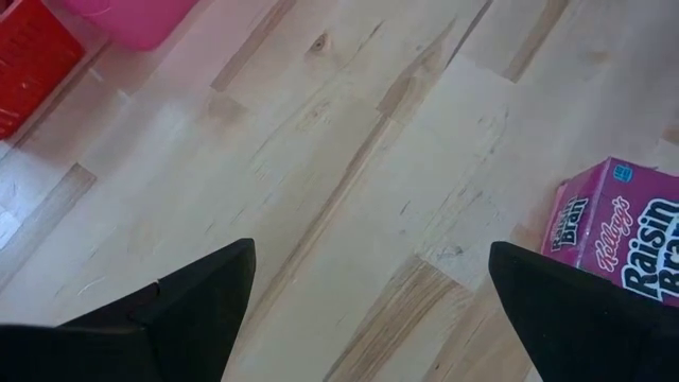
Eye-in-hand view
How much more forward travel do the fingers need to be level with the purple Raisin Bran box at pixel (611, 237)? Tell me briefly.

It's 1.7 inches.

Would the gripper still be short of the small red-lidded container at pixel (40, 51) after advancing 9 inches in the direction it points? True or false?

False.

From the jaws, how far left or right is the purple Raisin Bran box? Tell me briefly.

About 4.5 inches to the right, I think.

